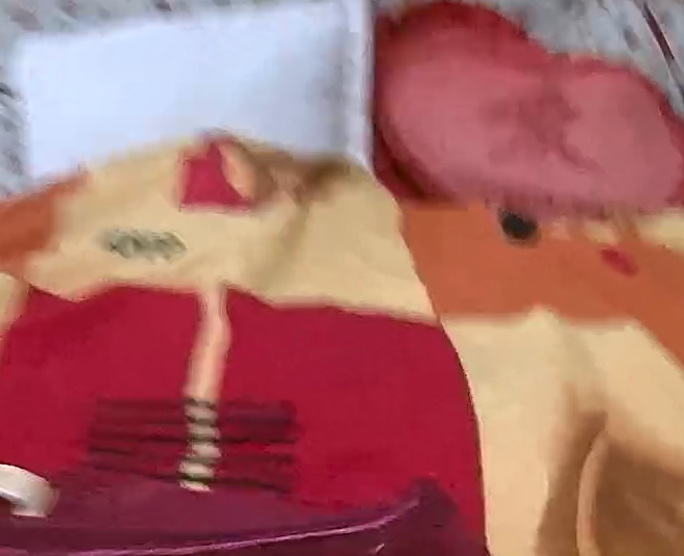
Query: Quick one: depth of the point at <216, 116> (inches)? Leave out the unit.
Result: 26.6
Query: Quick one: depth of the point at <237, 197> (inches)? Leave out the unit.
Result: 17.0
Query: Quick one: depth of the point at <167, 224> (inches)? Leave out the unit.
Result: 16.2
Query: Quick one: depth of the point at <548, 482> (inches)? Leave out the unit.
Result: 10.1
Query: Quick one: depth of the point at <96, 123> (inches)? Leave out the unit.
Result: 26.7
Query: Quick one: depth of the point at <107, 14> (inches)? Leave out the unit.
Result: 28.6
